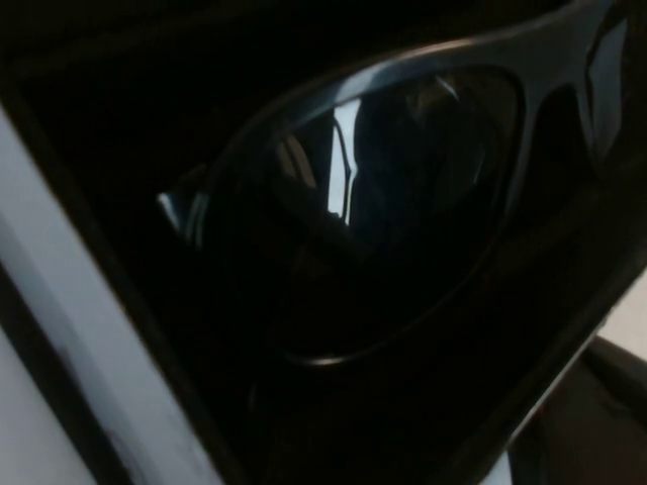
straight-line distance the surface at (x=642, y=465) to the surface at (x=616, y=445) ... 0.6 cm
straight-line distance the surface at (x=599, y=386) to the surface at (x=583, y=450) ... 2.2 cm
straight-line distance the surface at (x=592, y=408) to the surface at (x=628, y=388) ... 1.2 cm
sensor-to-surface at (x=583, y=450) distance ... 7.1 cm
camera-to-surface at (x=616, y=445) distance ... 7.1 cm
